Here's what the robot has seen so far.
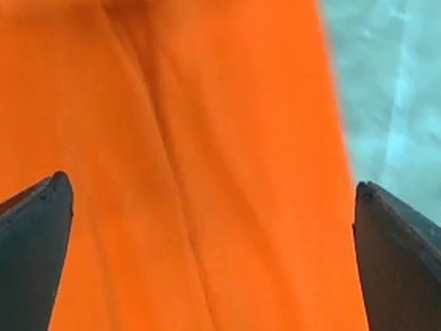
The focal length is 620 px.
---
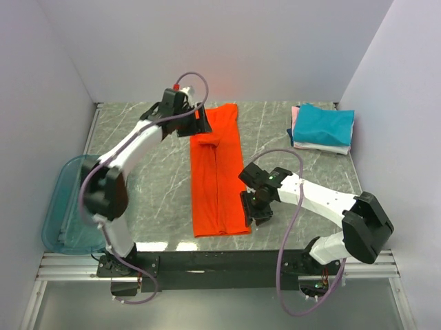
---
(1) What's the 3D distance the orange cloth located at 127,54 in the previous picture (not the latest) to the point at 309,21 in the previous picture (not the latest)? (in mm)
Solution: The Euclidean distance from the orange cloth located at 127,54 in the previous picture (not the latest) to the point at 309,21 in the previous picture (not the latest) measures 109 mm.
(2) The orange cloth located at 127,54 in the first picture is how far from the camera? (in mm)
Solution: From the lens, the orange cloth located at 127,54 in the first picture is about 295 mm away.
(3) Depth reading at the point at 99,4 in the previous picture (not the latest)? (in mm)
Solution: Along the camera's viewing axis, the point at 99,4 in the previous picture (not the latest) is 284 mm out.
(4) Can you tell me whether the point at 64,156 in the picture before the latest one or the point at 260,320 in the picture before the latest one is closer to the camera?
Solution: Of the two, the point at 64,156 in the picture before the latest one and the point at 260,320 in the picture before the latest one, the one nearest the camera is the point at 64,156 in the picture before the latest one.
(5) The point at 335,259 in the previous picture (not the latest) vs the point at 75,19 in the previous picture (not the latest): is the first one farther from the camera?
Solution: Yes.
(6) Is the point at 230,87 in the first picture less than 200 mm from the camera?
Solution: No.
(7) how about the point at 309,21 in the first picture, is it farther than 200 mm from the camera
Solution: Yes.
